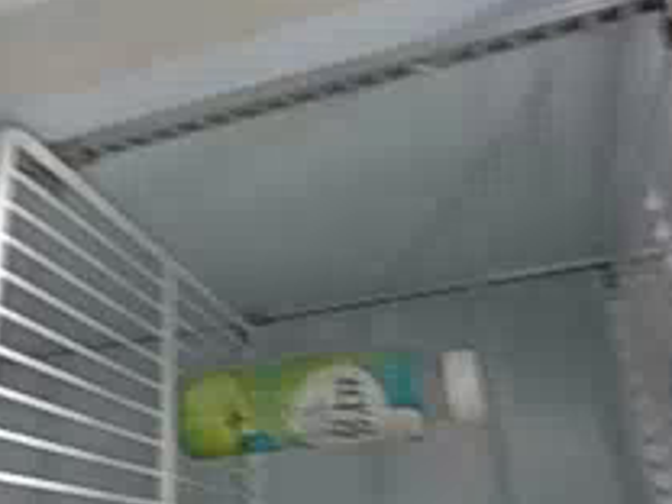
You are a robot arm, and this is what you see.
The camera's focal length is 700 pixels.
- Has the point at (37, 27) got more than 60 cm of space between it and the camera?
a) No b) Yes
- a
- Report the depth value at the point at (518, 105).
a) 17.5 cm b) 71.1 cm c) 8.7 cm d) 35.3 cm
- d
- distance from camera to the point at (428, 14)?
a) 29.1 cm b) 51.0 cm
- a
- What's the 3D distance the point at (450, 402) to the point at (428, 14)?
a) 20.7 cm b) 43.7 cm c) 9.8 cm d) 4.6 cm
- a
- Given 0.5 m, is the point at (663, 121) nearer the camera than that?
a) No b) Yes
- b
